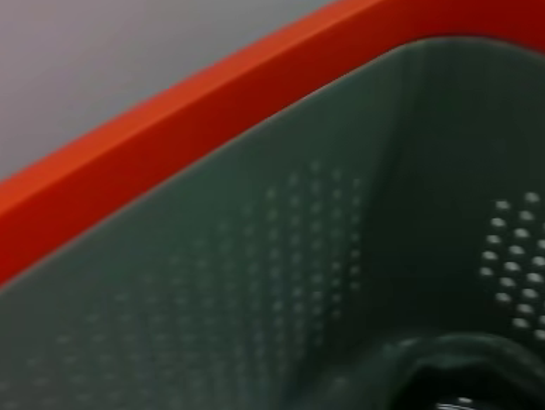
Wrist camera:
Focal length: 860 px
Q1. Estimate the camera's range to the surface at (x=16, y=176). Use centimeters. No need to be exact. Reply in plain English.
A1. The distance between the lens and the surface at (x=16, y=176) is 22 centimeters.

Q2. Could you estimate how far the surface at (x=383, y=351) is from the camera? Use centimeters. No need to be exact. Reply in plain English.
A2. The surface at (x=383, y=351) appears at a camera distance of 40 centimeters.

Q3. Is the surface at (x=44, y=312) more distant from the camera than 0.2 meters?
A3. yes

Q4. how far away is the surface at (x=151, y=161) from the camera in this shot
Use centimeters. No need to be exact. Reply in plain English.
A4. The surface at (x=151, y=161) is at a depth of 24 centimeters.

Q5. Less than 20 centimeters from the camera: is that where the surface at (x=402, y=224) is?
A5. no

